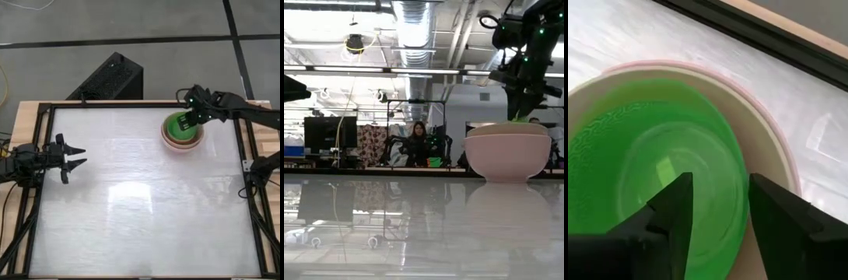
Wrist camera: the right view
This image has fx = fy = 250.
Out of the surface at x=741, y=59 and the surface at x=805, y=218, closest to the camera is the surface at x=805, y=218.
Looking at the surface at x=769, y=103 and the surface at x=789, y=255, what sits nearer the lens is the surface at x=789, y=255.
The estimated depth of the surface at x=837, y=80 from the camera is 25.4 cm.
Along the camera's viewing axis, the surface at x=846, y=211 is 24.1 cm out.
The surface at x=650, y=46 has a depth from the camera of 25.2 cm.
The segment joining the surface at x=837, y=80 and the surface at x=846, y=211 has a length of 12.6 cm.
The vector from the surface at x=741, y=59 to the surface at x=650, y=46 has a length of 9.3 cm.
